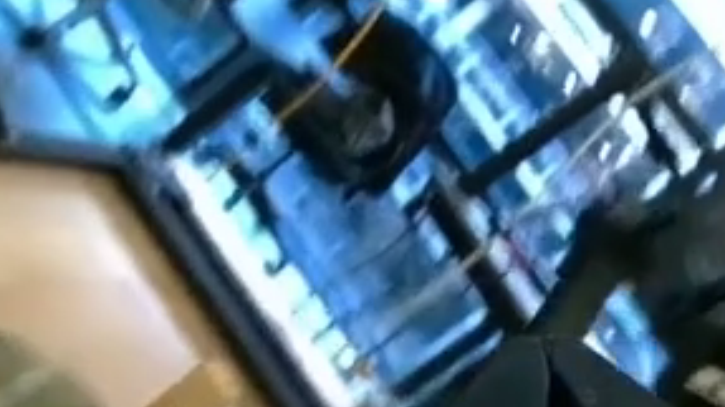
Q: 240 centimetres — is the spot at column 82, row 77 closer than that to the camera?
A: No.
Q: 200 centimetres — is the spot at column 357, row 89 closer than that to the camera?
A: No.
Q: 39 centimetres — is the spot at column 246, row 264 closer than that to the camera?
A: No.
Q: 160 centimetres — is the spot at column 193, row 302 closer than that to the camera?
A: Yes.
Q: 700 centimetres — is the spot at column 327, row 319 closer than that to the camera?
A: Yes.
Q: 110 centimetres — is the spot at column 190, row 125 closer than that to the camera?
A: No.
